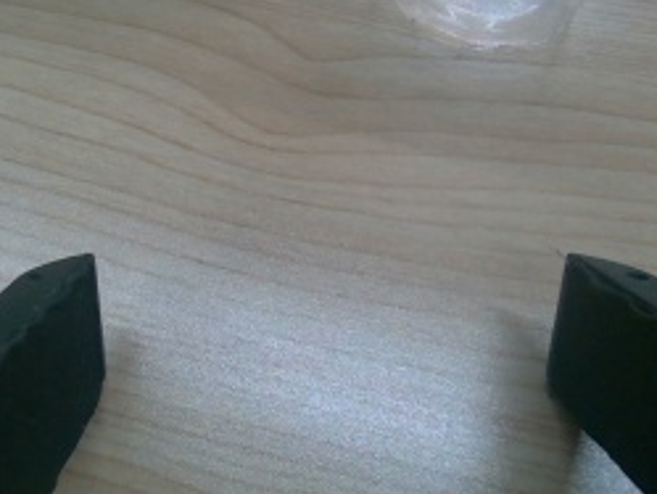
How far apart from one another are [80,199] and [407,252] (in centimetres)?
6.9

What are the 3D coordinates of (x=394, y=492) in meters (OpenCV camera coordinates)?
(0.011, 0.040, 0.094)

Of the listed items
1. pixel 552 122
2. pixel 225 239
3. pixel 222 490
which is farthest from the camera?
pixel 552 122

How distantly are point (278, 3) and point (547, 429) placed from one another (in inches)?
4.65

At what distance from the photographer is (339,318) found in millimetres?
108

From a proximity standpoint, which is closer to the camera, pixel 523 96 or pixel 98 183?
pixel 98 183

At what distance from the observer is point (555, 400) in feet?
0.342

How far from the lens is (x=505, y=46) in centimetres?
14.7

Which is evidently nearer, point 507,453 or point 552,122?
point 507,453

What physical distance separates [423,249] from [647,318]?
4.9 cm

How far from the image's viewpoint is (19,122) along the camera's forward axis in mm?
125

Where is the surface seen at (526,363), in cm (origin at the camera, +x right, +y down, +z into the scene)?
(3.5, 2.1, 10.7)

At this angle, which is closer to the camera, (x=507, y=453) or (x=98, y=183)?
(x=507, y=453)

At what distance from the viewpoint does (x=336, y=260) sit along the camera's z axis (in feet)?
0.375

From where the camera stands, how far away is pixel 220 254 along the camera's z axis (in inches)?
4.44

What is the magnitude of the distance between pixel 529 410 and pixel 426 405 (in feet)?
0.058

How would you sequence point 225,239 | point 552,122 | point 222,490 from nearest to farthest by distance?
point 222,490 < point 225,239 < point 552,122

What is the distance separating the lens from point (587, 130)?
0.135 meters

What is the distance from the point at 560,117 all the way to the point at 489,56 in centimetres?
2.3

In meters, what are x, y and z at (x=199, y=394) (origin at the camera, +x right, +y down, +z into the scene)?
(-0.023, 0.026, 0.099)

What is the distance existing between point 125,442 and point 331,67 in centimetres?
9.6

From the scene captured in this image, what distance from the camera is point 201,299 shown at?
108 millimetres

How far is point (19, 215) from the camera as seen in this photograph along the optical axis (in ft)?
0.373
